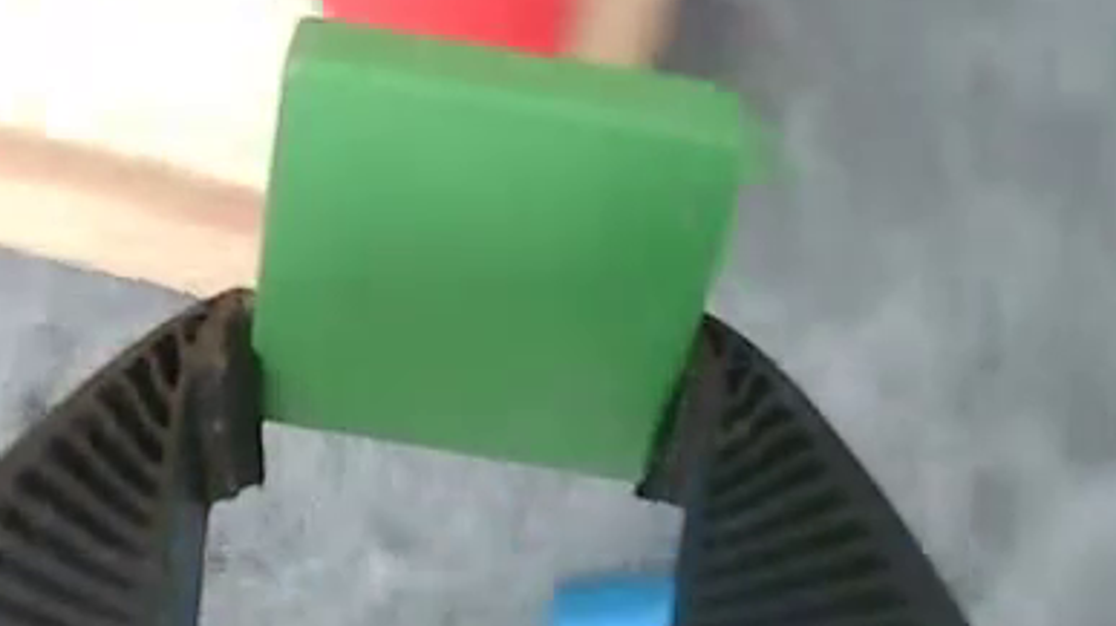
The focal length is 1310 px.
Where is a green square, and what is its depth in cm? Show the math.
Location: (494, 237)
Edges: (266, 216), (707, 286)
Size in the image = √((707 - 266)² + (286 - 216)²) = 447 px
Actual size ≈ 3.7 cm
Depth = focal length · actual size / size in the image = 1310 · 3.7 / 447 = 10.8 cm
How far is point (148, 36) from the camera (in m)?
0.159
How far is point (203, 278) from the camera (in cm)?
16.0
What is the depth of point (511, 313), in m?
0.112
